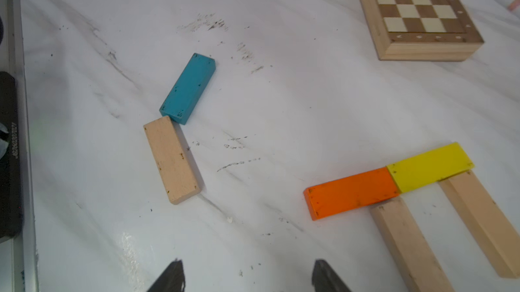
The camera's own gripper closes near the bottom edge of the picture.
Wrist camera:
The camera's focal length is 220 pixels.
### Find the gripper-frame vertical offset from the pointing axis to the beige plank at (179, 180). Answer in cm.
3.6 centimetres down

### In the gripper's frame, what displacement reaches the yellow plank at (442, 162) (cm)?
20.8 centimetres right, 2.8 centimetres down, 14.4 centimetres forward

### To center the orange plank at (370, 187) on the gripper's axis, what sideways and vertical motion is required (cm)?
12.4 centimetres right, 4.3 centimetres down

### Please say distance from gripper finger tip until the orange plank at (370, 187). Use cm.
about 17.9 centimetres

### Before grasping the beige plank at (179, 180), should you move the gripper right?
no

